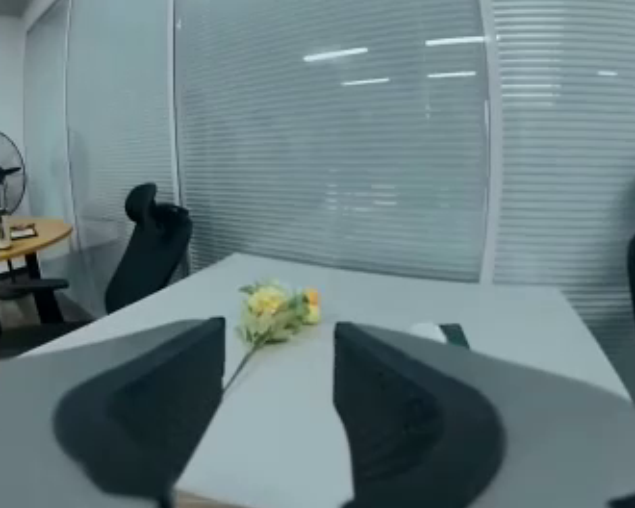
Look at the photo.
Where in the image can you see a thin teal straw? I don't see the thin teal straw anywhere in the frame.
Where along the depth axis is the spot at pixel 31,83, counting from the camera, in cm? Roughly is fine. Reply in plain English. Roughly 142 centimetres from the viewpoint.
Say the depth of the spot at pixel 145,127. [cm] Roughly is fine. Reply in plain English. Somewhere near 104 centimetres.
